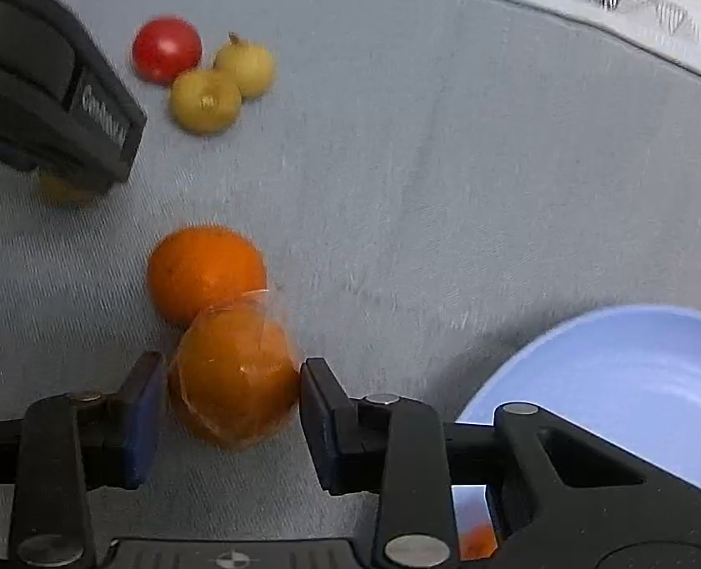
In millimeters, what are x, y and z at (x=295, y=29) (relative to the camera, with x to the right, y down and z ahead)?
(-25, -128, 294)

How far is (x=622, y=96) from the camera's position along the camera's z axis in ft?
0.992

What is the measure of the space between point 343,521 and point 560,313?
114 mm

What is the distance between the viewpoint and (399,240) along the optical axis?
0.782 feet

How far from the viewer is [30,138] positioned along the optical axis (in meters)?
0.106

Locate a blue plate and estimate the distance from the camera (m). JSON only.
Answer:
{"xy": [658, 374], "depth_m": 0.214}

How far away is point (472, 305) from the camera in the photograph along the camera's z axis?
229 mm

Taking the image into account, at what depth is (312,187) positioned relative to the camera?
9.63 inches

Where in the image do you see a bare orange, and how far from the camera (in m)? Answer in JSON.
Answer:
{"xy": [206, 272], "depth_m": 0.185}

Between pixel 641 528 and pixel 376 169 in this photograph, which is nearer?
pixel 641 528

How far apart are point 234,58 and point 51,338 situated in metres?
0.139

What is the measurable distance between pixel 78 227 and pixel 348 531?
146 millimetres

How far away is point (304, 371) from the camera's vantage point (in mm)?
133

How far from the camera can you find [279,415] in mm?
134

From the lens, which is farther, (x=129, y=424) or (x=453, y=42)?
(x=453, y=42)

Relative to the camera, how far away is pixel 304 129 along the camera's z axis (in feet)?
0.851

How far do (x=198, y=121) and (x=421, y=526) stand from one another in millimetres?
204

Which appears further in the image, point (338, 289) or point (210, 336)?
point (338, 289)

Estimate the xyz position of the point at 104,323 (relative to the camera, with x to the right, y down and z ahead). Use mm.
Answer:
(-83, 14, 200)
